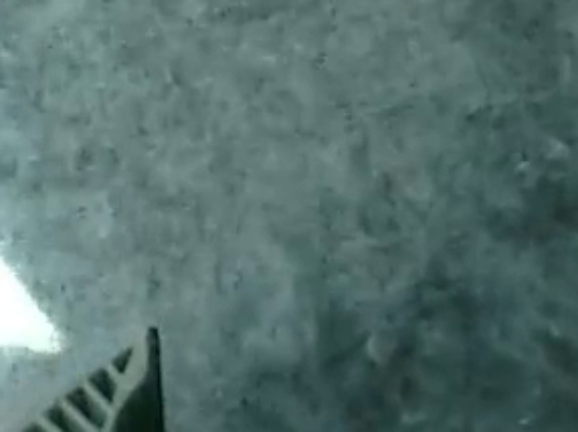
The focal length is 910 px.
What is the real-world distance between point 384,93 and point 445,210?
0.073ft

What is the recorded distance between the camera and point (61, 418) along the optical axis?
4.11 inches

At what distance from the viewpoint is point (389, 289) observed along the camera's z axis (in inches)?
5.73

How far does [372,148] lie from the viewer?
0.495 ft

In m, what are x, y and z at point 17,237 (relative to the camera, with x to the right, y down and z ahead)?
(-0.046, 0.004, 0.151)

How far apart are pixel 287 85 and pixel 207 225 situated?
27mm

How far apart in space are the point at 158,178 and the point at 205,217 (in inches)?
0.41

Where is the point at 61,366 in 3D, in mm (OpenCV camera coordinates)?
(-37, 24, 146)

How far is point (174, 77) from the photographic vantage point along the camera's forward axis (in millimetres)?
156

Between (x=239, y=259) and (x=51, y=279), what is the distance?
3.1 cm

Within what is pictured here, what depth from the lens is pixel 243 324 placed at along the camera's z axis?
0.478ft

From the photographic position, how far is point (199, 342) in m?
0.15

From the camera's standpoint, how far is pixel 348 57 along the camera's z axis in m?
0.15

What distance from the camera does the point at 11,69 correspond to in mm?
158

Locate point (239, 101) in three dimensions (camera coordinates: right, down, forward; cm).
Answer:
(-0.8, -1.9, 15.4)

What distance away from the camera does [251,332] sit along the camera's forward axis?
0.14 metres

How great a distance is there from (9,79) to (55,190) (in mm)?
22
